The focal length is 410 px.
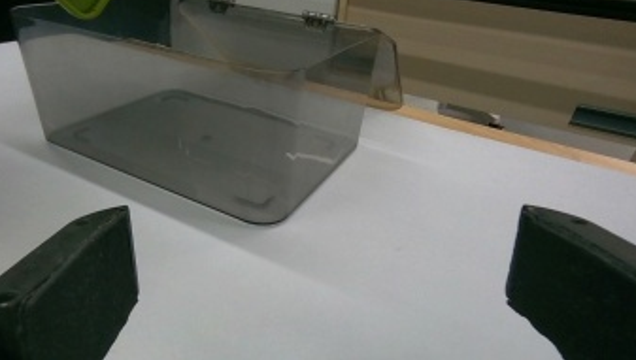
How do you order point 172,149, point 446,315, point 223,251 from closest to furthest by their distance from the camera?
point 446,315, point 223,251, point 172,149

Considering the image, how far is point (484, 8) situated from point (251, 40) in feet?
3.732

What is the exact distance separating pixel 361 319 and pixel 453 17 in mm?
1345

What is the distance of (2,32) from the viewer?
121.2cm

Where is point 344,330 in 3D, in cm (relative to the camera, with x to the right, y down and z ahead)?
(1.2, 7.2, 19.4)

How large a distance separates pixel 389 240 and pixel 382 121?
19.7cm

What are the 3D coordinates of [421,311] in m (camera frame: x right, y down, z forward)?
(0.052, 0.067, 0.211)

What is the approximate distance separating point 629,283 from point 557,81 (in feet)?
4.732

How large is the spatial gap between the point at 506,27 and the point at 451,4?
0.178 metres

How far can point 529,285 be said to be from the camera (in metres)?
0.089

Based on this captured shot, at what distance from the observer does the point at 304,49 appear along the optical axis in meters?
0.371

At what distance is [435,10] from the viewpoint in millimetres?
1360

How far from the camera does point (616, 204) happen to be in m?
0.332

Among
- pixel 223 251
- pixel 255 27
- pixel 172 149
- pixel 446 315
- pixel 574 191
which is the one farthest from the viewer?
pixel 255 27

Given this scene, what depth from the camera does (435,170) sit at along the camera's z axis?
348mm

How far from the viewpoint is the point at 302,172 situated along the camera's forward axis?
26.3 centimetres

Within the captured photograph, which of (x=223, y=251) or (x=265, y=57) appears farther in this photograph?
(x=265, y=57)

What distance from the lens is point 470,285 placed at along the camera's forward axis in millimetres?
231

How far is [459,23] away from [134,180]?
130.6 centimetres

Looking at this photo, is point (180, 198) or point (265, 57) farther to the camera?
point (265, 57)

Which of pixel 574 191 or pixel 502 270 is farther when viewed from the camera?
pixel 574 191

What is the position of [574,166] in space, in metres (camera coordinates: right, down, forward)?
(0.228, -0.011, 0.384)

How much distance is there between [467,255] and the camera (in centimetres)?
25.4
